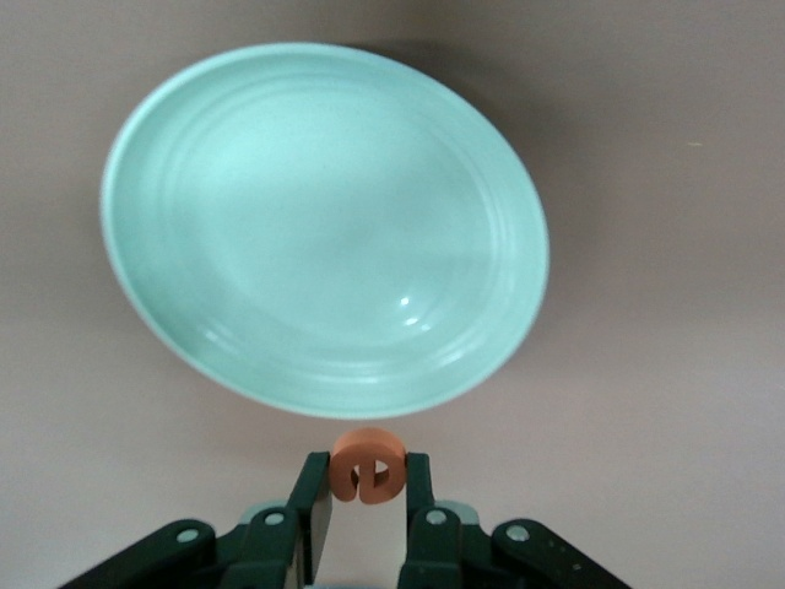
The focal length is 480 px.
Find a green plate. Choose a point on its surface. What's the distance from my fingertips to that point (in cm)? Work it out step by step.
Where the fingertips would meet: pixel (366, 479), depth: about 16.4 cm
Green plate: pixel (325, 232), depth: about 22.5 cm
Forward = object depth - fingertip depth = 22.5 - 16.4 = 6.1 cm
Right of the fingertips: about -2.3 cm
Down from the fingertips: about -9.4 cm
Straight-line distance = sqrt(forward^2 + right^2 + down^2) = sqrt(6.1^2 + (-2.3)^2 + (-9.4)^2) = 11.4 cm
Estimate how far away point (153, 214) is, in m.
0.215
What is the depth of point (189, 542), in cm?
10.5
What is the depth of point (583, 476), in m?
0.348
